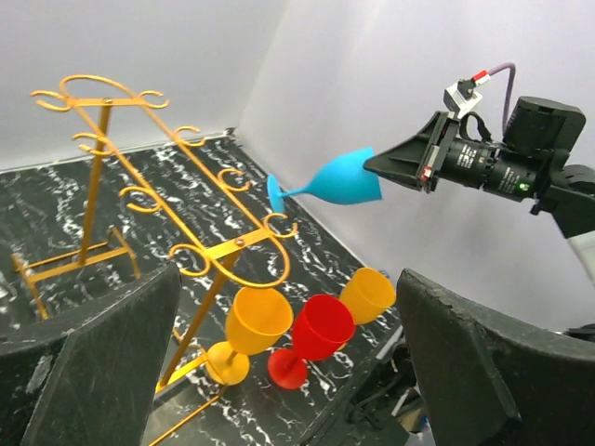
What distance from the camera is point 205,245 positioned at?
756 millimetres

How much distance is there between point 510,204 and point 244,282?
2.127 ft

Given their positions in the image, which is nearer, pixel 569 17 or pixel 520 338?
pixel 520 338

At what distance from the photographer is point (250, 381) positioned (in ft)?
1.942

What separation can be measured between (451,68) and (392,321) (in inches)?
21.73

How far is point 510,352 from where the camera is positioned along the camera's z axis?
0.070m

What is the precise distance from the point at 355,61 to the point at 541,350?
0.878m

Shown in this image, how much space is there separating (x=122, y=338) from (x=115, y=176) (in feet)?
2.552

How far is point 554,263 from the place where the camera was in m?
0.707

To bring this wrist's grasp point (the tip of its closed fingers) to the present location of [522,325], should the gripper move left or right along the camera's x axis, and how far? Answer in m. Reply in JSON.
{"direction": "right", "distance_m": 0.057}

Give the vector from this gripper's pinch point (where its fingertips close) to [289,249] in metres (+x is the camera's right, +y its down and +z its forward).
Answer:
(0.000, 0.037, 0.710)

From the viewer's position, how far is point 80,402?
0.080m

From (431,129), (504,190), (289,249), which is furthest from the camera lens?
(289,249)

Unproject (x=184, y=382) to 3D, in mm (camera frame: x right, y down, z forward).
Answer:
(-160, 237, 547)

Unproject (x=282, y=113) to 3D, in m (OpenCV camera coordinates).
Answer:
(-0.023, -0.313, 1.019)

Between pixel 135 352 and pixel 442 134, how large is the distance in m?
0.456

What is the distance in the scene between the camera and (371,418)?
631 millimetres

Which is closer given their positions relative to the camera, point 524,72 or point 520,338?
point 520,338

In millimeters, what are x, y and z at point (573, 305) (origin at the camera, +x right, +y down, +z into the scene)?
(557, 157, 709)

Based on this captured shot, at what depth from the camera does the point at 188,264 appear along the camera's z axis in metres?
0.704

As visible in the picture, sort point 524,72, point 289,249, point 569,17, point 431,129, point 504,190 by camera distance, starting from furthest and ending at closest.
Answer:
1. point 289,249
2. point 524,72
3. point 569,17
4. point 431,129
5. point 504,190

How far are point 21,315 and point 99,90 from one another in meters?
0.460

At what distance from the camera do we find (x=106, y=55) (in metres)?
0.700

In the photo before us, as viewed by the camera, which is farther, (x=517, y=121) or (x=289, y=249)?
(x=289, y=249)

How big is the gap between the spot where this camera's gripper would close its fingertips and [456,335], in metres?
0.073

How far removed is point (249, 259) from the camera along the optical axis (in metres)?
0.782

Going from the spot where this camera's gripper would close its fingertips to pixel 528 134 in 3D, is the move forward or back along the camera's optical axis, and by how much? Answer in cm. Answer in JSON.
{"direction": "forward", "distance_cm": 25.6}
